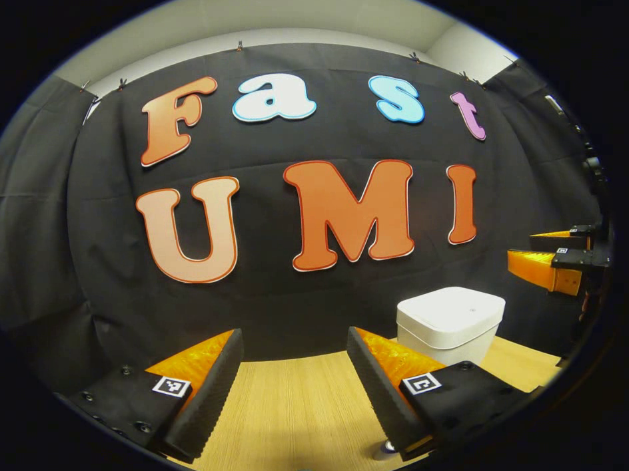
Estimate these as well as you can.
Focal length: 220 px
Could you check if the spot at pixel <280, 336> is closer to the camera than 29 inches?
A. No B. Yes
B
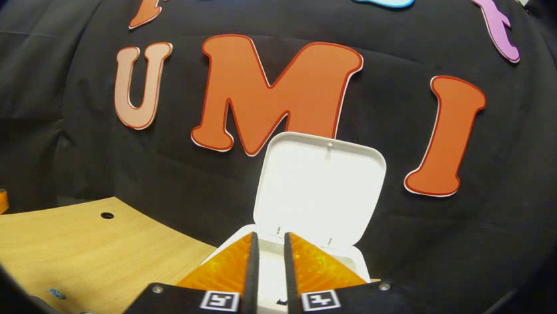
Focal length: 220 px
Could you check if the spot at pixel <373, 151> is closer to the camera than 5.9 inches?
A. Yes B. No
B
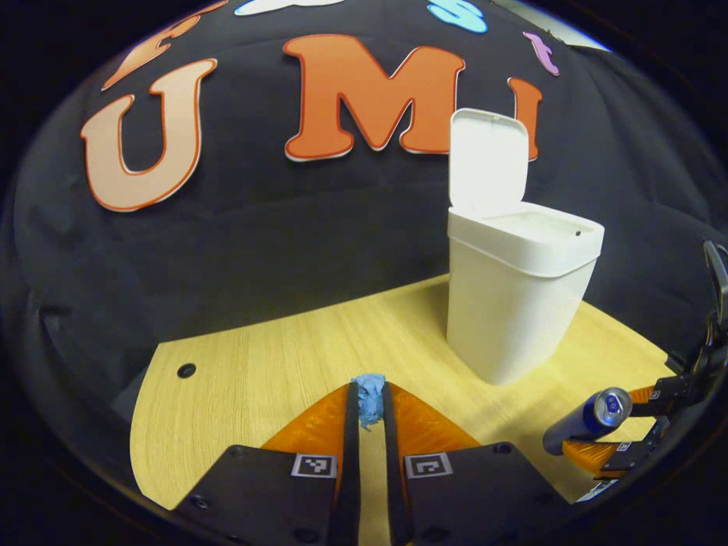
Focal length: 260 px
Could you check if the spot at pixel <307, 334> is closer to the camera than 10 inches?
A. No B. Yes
A
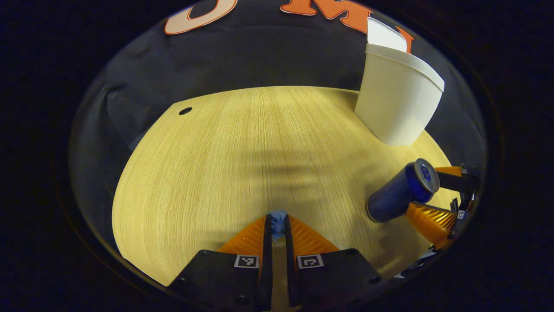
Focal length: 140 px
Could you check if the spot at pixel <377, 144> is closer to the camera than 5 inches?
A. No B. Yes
A
